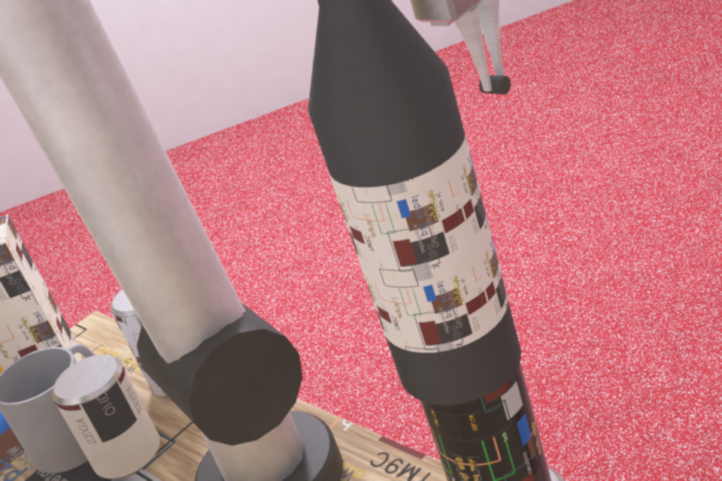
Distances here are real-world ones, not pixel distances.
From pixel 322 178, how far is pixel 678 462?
5.574 feet

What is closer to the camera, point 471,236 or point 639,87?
point 471,236

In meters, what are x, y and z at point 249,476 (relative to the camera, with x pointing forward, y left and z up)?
(0.917, 0.100, -0.210)

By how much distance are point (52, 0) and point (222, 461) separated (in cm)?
43.3

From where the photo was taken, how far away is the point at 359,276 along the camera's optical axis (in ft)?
9.136

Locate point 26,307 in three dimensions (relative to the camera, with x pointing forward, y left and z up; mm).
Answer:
(1157, 376, -75)

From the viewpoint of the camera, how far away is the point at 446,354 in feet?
1.891

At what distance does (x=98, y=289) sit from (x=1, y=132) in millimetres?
945

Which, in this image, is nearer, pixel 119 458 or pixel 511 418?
pixel 511 418

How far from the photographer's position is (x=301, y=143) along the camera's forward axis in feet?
11.849

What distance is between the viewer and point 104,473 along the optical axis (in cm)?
104.7

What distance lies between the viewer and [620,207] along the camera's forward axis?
271.0cm

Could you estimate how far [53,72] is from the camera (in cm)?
70.9

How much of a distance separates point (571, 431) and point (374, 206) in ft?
5.432

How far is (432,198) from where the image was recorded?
0.527 meters

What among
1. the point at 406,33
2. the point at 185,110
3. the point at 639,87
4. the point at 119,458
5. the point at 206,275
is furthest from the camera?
the point at 185,110

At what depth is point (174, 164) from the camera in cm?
378.0
